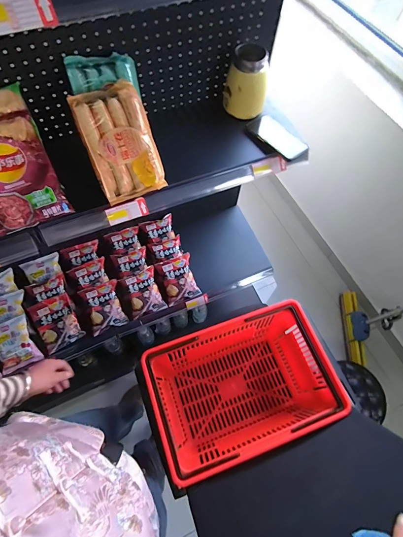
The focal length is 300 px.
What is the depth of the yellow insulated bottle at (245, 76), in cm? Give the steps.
Edge pixels: (255, 43), (239, 120)
Actual span ≈ 19.8 cm
Span in the image = √((255 − 239)² + (120 − 43)²) = 79 px
Distance = focal length × actual span ÷ span in the image = 300 × 19.8 ÷ 79 = 75.2 cm
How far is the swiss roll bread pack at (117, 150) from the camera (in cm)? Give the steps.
Edge pixels: (101, 88), (138, 197)
Actual span ≈ 24.0 cm
Span in the image = √((138 − 101)² + (197 − 88)²) = 115 px
Distance = focal length × actual span ÷ span in the image = 300 × 24.0 ÷ 115 = 62.6 cm
